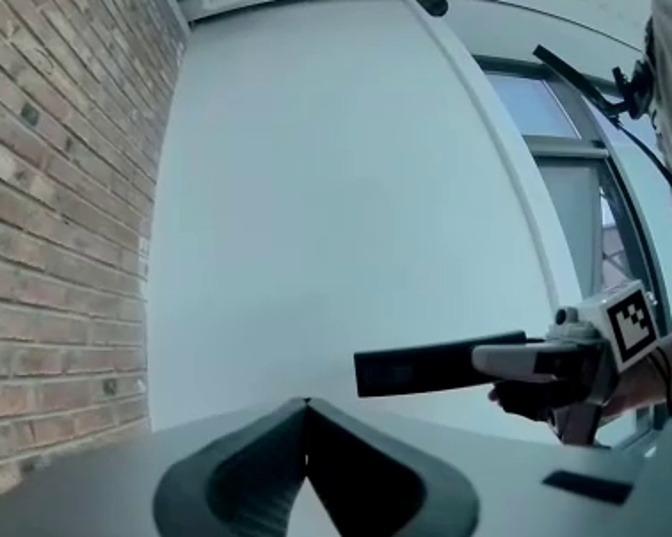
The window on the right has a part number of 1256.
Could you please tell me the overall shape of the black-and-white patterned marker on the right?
Roughly square
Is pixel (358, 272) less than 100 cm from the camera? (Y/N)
Y.
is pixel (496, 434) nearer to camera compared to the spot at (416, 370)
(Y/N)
N.
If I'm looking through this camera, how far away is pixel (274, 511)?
8 cm.
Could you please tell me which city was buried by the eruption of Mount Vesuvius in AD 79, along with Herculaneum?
Pompeii was buried by the eruption, along with Herculaneum.
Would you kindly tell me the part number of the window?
The window's part number is 1256.
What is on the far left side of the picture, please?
A brick wall
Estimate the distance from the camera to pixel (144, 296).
60 cm.
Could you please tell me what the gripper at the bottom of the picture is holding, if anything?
The gripper at the bottom isn't holding anything that can be seen.
